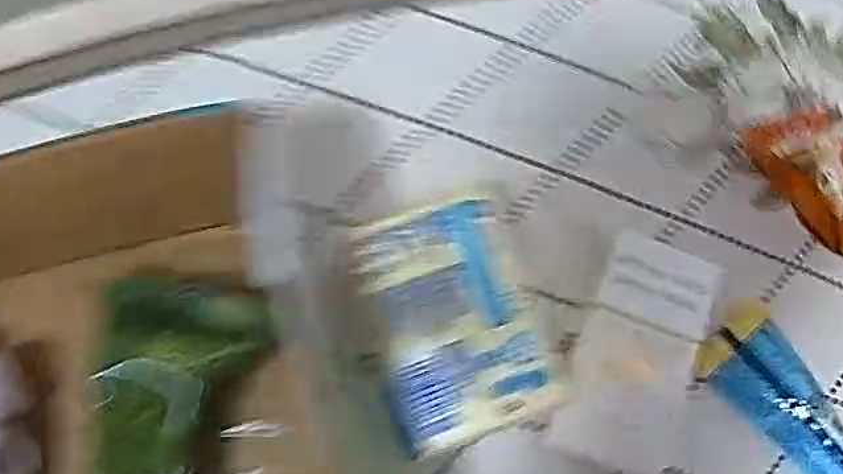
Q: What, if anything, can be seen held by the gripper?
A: Nothing visible; no gripper in view
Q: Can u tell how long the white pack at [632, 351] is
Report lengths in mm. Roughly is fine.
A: 104
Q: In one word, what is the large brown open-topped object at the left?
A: Box
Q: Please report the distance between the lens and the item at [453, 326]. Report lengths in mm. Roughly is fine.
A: 311
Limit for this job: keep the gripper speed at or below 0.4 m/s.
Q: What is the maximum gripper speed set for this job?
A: 0.4 m/s
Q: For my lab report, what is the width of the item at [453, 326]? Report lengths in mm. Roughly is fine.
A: 60
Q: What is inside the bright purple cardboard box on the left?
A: The box is brown; a green packet is inside
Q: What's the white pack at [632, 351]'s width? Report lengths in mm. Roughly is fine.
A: 58
